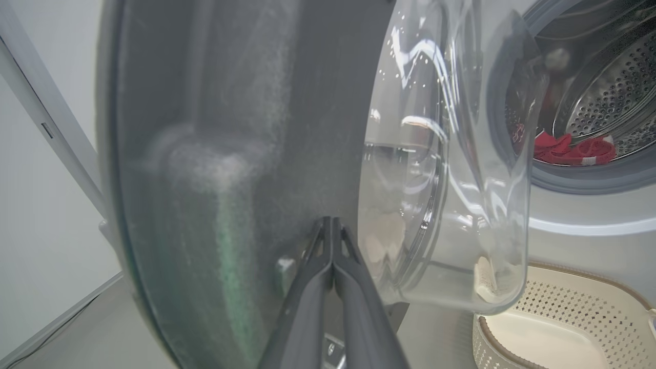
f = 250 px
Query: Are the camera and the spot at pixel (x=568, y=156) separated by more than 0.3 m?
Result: Yes.
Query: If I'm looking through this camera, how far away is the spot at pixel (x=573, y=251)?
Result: 0.443 m.
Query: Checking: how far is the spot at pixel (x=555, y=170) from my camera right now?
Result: 0.409 m.
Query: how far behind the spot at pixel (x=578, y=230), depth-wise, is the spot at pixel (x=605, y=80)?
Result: 0.108 m.
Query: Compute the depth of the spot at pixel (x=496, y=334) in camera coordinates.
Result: 0.489 m.
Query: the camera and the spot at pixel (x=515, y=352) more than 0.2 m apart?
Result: Yes.
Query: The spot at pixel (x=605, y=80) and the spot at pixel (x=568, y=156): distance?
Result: 0.297 m.
